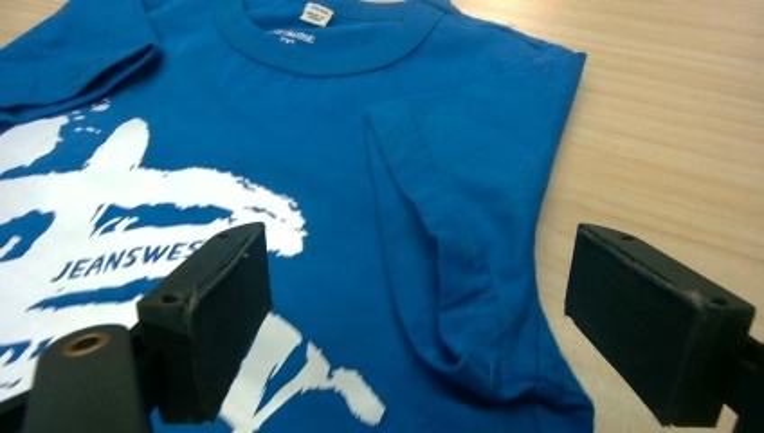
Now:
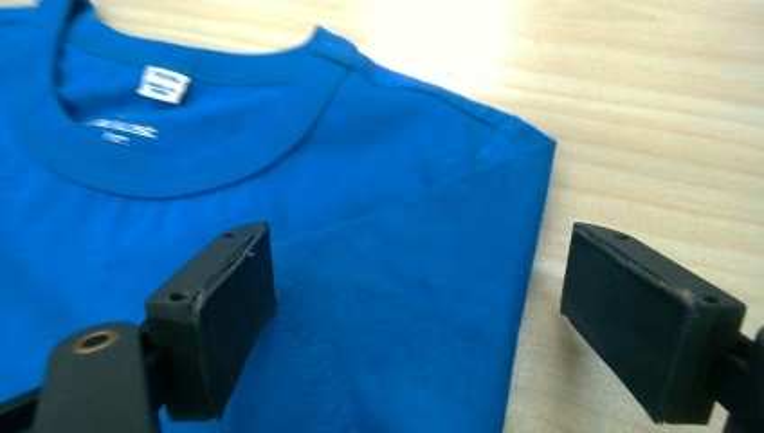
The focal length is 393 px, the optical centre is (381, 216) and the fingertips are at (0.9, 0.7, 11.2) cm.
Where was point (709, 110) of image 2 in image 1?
[696, 57]
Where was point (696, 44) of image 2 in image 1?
[693, 19]
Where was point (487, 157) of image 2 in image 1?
[538, 63]
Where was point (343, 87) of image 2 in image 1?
[442, 22]
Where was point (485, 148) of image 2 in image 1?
[536, 59]
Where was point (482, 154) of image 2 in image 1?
[533, 62]
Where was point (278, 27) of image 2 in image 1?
out of view
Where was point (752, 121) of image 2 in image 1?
[727, 64]
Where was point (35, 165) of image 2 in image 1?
[234, 52]
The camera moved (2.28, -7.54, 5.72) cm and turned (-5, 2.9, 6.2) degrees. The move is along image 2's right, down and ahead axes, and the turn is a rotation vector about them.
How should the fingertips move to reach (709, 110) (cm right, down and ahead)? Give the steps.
Match in image 1: (696, 57)
Lens distortion: small
Corrected for the turn = (696, 57) rotated by (5, -2.9, -6.2) degrees = (657, -10)
Parallax in y = -10 - 110 = -120 px
Pixels from centre = -10 - 216 = -226 px
Depth = (focal length * move down - pixels from centre * move ahead) / parallax = (393 * (-7.54) - (-226) * 5.72) / (-120) = (-2963.22 - (-1292.72)) / (-120) = -1670.5 / (-120) = 13.9 cm
Right of the camera = (x - centre x) * depth / focal length = (709 - 381) * 13.9 / 393 = 11.6 cm
Down from the camera = (y - centre y) * depth / focal length = (110 - 216) * 13.9 / 393 = -3.7 cm
Offset = (right, down, depth) - fingertips = (11.6, -3.7, 13.9) - (0.9, 0.7, 11.2) = (10.7, -4.4, 2.7) cm
Between the fingers? no
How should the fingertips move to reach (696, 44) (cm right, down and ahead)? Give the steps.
Match in image 1: (693, 19)
Lens distortion: small
Corrected for the turn = (693, 19) rotated by (5, -2.9, -6.2) degrees = (652, -50)
Parallax in y = -50 - 44 = -94 px
Pixels from centre = -50 - 216 = -266 px
Depth = (focal length * move down - pixels from centre * move ahead) / parallax = (393 * (-7.54) - (-266) * 5.72) / (-94) = (-2963.22 - (-1521.52)) / (-94) = -1441.7 / (-94) = 15.3 cm
Right of the camera ≈ 12.4 cm
Down from the camera ≈ -6.8 cm
Offset = (right, down, depth) - fingertips = (12.4, -6.8, 15.3) - (0.9, 0.7, 11.2) = (11.5, -7.5, 4.1) cm
Between the fingers? no
